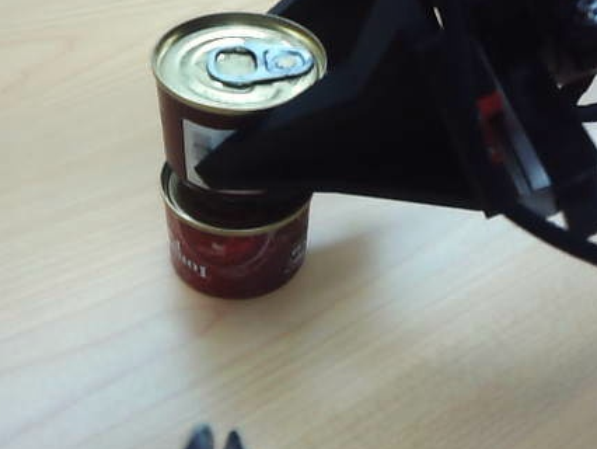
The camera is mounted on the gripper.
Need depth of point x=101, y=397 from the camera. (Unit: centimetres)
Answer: 20.6 cm.
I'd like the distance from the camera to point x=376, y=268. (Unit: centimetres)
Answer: 24.9 cm.
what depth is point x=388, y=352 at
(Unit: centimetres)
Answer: 22.3 cm.
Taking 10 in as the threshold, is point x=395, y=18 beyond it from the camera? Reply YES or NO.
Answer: NO.
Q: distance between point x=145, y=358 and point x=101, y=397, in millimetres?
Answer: 19 mm.
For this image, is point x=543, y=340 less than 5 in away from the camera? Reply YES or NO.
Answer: NO.
